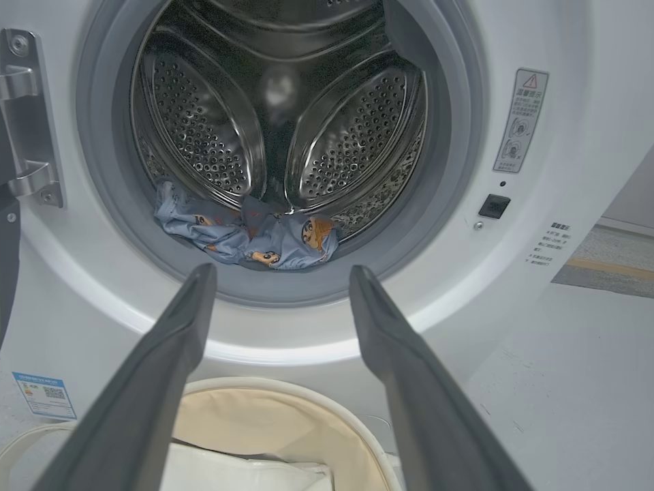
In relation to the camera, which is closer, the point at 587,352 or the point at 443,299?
the point at 443,299

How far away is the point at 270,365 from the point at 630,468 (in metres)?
0.800

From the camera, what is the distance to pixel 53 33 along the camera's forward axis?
0.199 metres

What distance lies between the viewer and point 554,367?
89.2 cm

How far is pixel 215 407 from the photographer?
395mm

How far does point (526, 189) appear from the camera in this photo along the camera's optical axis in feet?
1.020

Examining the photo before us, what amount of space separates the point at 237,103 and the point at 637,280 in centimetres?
150.2

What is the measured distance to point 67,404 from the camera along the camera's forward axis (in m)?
0.421

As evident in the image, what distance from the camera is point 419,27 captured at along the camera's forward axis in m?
0.251

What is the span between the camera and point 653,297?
131.7 cm

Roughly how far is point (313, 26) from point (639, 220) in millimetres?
1724

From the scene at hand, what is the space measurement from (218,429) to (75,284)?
0.246 metres

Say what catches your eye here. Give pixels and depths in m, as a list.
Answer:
- perforated drum (200, 116): 0.572 m

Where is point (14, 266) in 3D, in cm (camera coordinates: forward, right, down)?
(24.1, -25.4, 1.8)

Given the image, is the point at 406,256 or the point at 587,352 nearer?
the point at 406,256

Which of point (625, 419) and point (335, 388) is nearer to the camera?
point (335, 388)

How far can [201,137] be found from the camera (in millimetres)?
594

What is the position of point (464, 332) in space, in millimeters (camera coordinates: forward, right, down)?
(395, 156, 99)
